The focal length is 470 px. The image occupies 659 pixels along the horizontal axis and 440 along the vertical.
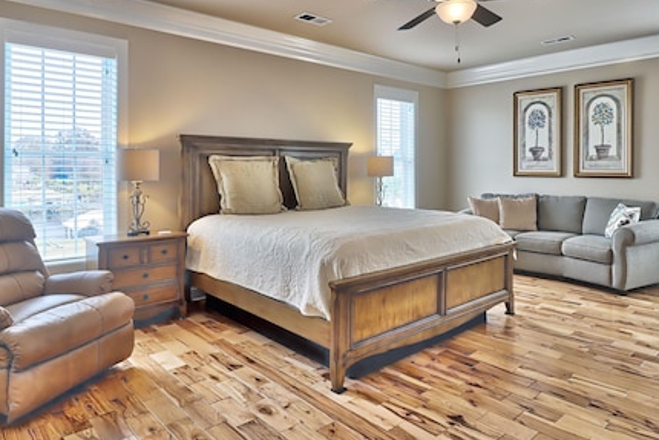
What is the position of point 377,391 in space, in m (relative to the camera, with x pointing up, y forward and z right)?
(-0.98, 2.77, 0.28)

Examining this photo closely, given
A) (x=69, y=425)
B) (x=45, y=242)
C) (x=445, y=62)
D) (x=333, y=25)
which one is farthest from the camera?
(x=445, y=62)

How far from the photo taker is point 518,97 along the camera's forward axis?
617 centimetres

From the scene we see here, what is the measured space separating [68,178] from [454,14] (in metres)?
3.25

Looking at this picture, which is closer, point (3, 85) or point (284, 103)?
point (3, 85)

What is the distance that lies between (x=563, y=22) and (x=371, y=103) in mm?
2471

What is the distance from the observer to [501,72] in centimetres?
626

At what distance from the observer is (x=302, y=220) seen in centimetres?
384

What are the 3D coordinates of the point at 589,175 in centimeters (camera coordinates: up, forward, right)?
(56, 563, 323)

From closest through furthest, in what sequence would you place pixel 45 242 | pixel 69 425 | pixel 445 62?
pixel 69 425 → pixel 45 242 → pixel 445 62

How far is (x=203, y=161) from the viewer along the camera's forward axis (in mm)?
4575

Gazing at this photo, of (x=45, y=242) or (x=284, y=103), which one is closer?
(x=45, y=242)

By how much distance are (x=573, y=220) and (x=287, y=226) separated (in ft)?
12.6

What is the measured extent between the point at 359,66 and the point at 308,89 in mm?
851

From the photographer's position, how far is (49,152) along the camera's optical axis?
3781 mm

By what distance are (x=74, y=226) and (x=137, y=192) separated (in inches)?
21.1

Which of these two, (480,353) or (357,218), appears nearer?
(480,353)

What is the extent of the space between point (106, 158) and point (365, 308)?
8.68 ft

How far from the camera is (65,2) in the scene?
3734 millimetres

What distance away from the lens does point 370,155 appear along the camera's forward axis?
6.12m

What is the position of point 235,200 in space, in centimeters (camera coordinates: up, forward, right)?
(19, 436, -85)

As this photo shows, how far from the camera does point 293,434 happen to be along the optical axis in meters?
2.35

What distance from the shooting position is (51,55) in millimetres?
3728
